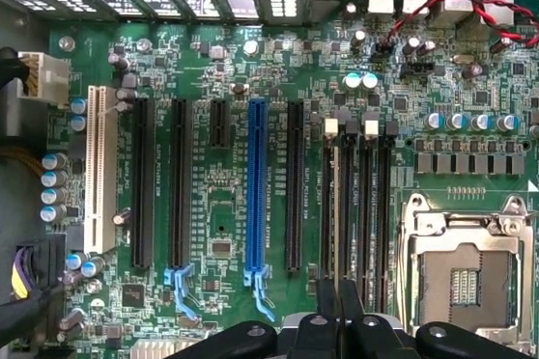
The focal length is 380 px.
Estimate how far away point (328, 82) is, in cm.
21.1
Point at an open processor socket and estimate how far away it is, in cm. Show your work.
Pixel: (468, 274)
Opposite edges: (399, 271), (532, 275)
Size in the image = √((532 - 399)² + (275 - 271)²) = 133 px
Physical size ≈ 7.6 cm
Distance from the camera = focal length · physical size / size in the image = 380 · 7.6 / 133 = 21.7 cm
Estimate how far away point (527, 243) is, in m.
0.21
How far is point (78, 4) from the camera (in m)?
0.19
